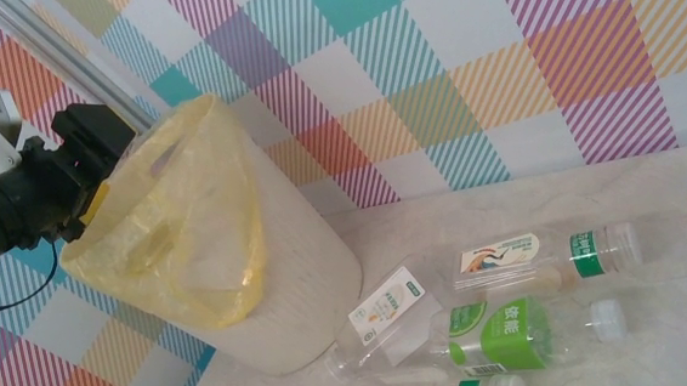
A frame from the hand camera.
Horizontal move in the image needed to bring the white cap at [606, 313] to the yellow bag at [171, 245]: left.
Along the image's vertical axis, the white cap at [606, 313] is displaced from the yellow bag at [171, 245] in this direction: down.
